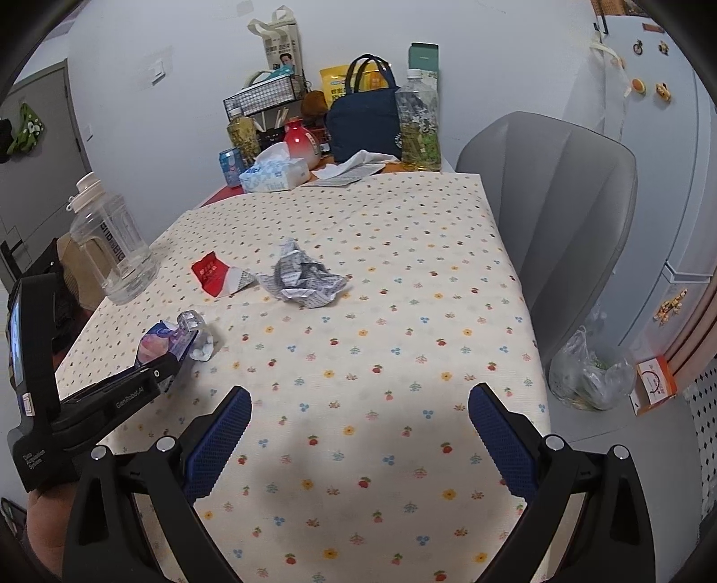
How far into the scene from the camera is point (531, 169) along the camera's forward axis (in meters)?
0.482

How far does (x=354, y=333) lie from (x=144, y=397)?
0.172 m

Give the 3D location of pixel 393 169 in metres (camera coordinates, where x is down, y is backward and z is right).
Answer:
(-0.310, -0.559, 0.078)

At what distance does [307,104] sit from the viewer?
0.710 m

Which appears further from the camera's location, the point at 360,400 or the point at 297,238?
the point at 297,238

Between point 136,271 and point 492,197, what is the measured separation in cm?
76.9

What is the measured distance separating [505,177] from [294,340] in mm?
615

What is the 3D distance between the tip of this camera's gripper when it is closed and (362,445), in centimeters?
6.4

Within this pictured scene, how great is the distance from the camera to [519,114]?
469 millimetres

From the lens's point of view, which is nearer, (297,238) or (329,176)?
(297,238)

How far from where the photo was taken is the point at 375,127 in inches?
20.91

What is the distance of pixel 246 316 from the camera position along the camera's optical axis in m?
0.269

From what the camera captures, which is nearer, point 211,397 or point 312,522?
point 312,522

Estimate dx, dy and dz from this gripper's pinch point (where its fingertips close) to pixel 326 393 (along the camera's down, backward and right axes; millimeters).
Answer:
(27, -68, -25)

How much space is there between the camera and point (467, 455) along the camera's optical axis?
14.8 cm

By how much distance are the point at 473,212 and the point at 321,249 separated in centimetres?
23.1

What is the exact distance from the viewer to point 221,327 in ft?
0.866

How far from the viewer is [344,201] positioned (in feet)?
1.451

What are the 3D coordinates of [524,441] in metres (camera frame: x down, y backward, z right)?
(0.041, -0.066, 0.051)

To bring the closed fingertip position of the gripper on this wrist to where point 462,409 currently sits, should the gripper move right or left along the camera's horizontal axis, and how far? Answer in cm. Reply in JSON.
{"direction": "right", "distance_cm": 7.1}

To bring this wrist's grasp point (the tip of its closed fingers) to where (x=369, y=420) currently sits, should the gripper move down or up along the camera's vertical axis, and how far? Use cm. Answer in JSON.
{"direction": "down", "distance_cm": 4.1}

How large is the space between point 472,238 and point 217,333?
1.040ft

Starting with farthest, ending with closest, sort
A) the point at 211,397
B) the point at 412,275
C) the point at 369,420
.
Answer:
the point at 412,275, the point at 211,397, the point at 369,420

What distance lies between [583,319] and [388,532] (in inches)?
19.17

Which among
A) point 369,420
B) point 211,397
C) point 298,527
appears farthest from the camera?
point 211,397

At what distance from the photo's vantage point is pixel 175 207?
1.085 metres

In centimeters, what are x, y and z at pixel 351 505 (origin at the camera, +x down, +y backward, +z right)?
(12.0, -13.6, -0.4)
